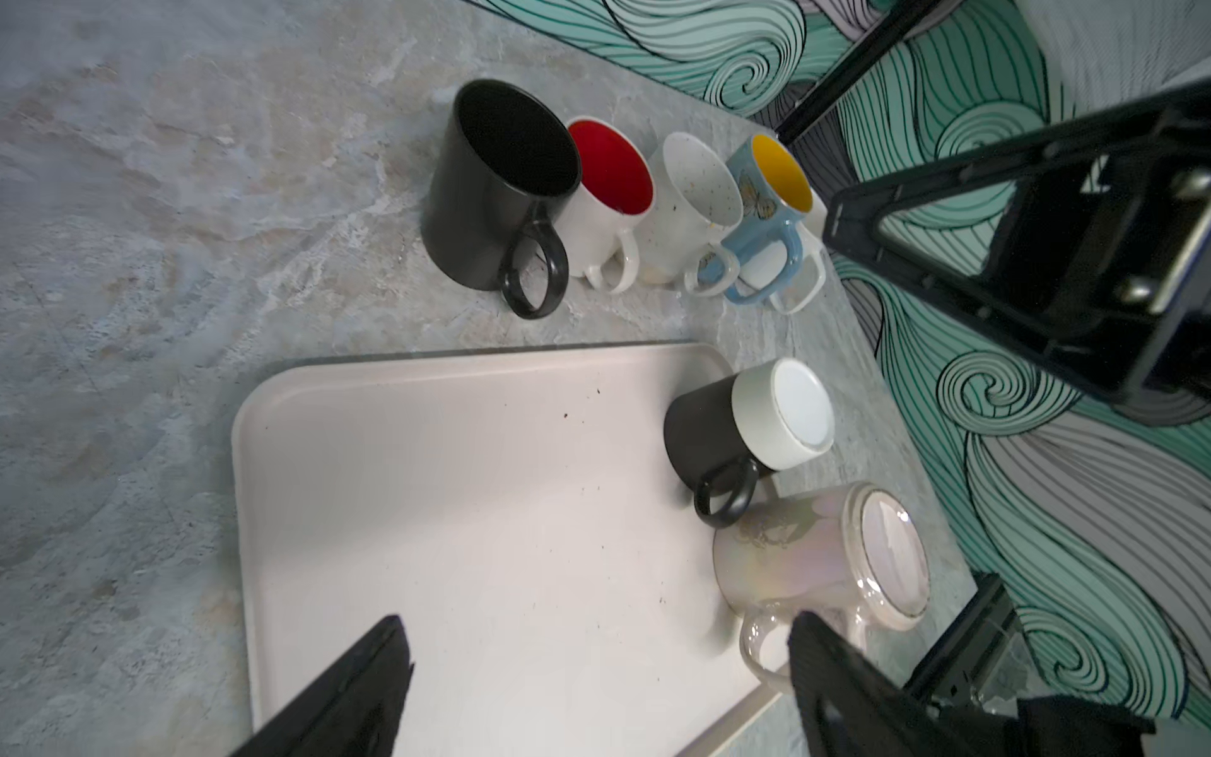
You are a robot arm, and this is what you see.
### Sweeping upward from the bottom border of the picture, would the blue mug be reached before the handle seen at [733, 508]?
no

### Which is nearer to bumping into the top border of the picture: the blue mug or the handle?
the blue mug

